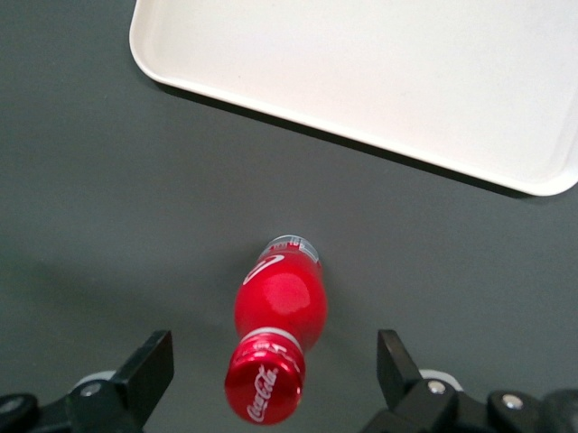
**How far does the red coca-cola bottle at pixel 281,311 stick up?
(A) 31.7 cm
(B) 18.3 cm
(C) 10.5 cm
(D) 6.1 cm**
B

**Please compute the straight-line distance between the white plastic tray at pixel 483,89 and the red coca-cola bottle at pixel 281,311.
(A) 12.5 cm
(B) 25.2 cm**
B

